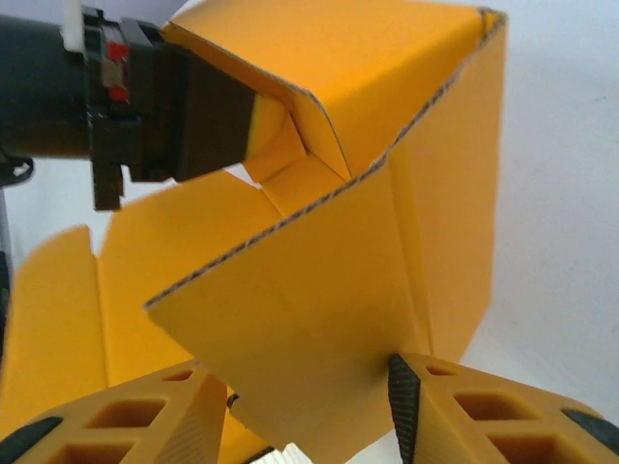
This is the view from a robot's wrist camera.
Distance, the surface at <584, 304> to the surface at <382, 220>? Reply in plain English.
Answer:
approx 0.180 meters
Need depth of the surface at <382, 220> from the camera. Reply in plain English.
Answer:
0.069 meters.
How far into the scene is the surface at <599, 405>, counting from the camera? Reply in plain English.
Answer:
The depth is 0.172 meters.
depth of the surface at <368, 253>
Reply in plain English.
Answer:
Somewhere near 0.071 meters.
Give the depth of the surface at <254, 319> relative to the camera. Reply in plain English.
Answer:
It's about 0.066 meters away.
